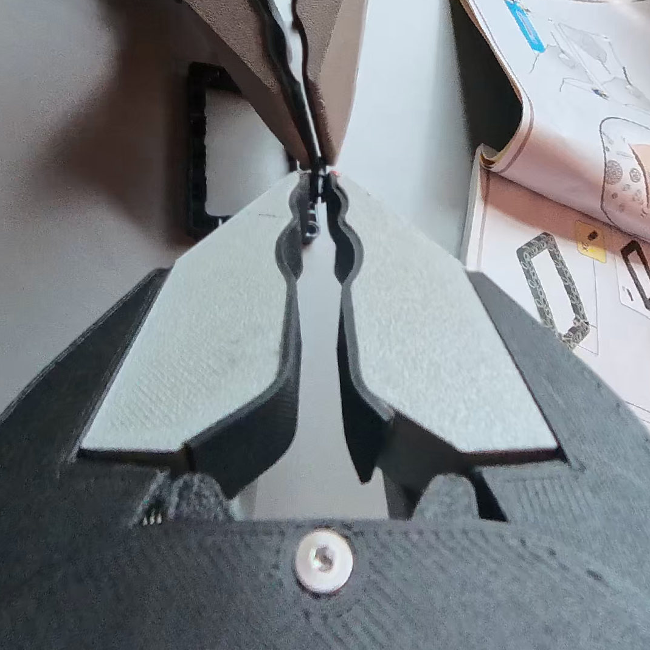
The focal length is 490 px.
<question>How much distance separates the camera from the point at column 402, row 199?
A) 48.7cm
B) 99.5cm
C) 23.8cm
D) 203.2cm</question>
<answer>C</answer>
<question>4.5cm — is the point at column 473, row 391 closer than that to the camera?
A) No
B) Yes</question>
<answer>A</answer>
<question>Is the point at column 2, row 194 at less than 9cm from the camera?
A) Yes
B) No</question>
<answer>B</answer>
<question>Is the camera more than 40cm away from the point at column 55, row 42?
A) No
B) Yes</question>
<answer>A</answer>
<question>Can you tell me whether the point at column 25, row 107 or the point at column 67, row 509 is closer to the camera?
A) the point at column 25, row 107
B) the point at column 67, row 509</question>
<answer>B</answer>
